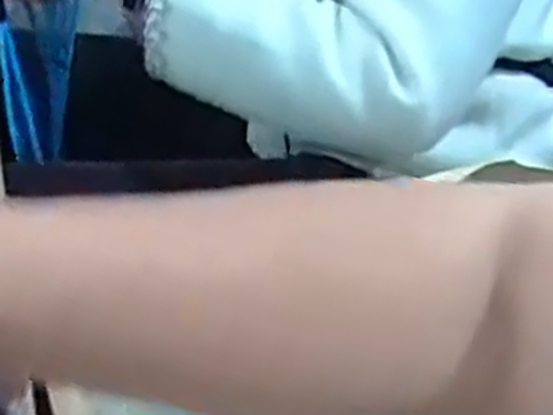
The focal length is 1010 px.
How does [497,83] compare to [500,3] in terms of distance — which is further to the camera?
[497,83]

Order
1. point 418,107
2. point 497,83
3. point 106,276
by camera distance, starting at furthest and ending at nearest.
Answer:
1. point 497,83
2. point 418,107
3. point 106,276

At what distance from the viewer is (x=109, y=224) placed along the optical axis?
0.297 m

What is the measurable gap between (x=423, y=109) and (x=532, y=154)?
0.261 metres

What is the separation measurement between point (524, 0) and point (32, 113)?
17.36 inches

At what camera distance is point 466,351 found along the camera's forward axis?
0.306m

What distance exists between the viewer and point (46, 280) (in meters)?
0.291

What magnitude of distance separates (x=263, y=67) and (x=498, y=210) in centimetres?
45.7

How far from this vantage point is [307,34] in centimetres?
73.0

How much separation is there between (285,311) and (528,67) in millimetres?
620

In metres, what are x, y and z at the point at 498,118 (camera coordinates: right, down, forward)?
(0.195, -0.078, 0.871)

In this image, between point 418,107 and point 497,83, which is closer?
point 418,107

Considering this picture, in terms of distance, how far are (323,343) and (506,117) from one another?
0.604 m

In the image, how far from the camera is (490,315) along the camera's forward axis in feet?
0.995

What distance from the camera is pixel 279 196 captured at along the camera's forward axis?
1.018 feet

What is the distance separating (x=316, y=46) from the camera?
728 mm

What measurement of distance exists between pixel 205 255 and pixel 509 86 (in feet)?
1.968

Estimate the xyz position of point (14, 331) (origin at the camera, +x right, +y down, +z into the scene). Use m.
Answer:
(-0.074, 0.035, 0.292)

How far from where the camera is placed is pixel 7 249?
0.939ft

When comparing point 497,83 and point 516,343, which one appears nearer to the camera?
point 516,343

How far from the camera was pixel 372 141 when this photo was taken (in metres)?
0.769

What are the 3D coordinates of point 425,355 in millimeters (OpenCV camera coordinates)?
(46, 46, 308)

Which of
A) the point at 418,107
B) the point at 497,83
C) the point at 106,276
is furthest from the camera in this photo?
the point at 497,83
